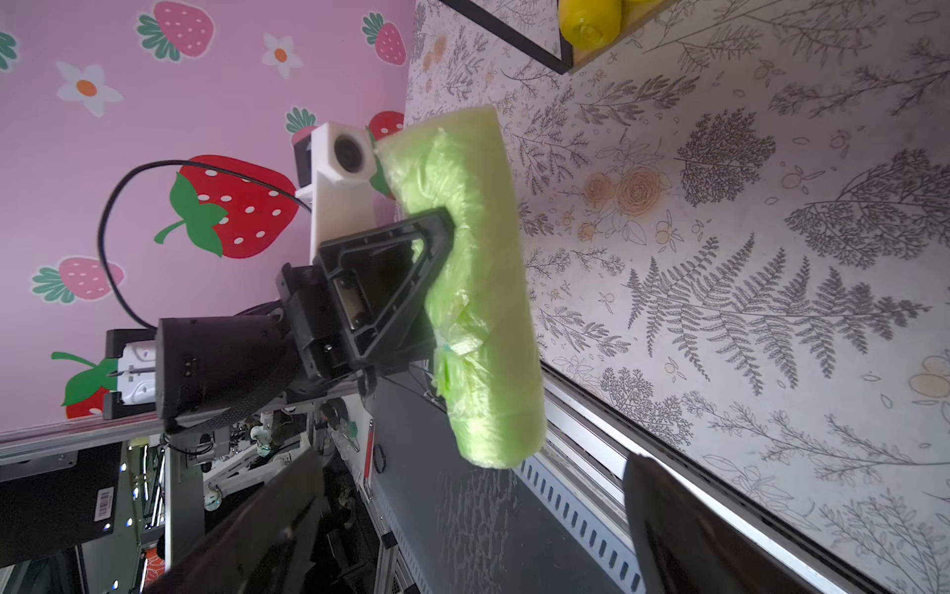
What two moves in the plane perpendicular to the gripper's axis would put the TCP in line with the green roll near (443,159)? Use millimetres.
12 left and 71 up
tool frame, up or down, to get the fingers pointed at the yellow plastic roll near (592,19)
up
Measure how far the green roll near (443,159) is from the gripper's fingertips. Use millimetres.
113
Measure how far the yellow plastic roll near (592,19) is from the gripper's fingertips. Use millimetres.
331
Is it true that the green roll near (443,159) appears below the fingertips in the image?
no
